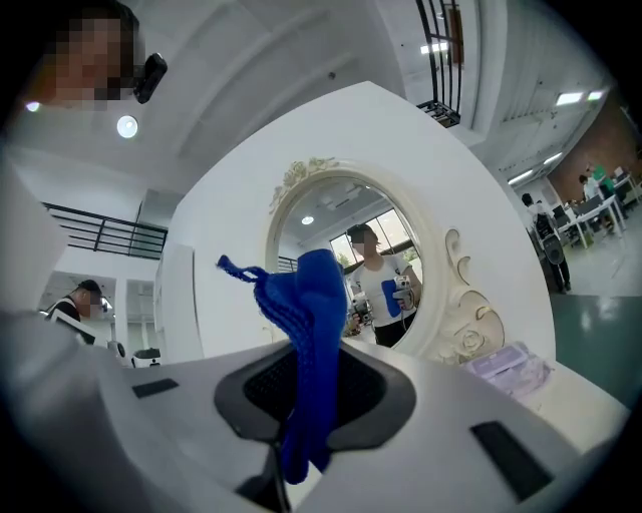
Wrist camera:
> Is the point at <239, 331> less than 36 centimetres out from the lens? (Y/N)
N
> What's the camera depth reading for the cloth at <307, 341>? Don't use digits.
eight centimetres
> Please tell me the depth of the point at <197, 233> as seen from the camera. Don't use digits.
one hundred ten centimetres
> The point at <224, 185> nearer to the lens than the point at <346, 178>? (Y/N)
N
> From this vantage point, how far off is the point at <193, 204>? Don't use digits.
one hundred forty-three centimetres
